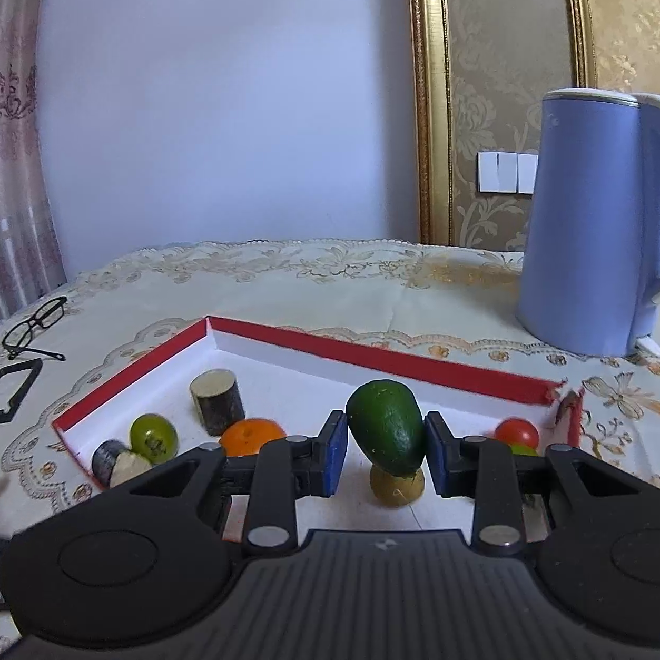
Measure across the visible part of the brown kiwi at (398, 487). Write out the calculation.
Real span ≈ 2.8 cm
Edge pixels: (370, 485), (424, 489)
Span in pixels = √((424 - 370)² + (489 - 485)²) = 54 px
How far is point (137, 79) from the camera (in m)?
0.769
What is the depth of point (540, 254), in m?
0.334
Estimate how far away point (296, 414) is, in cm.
26.9
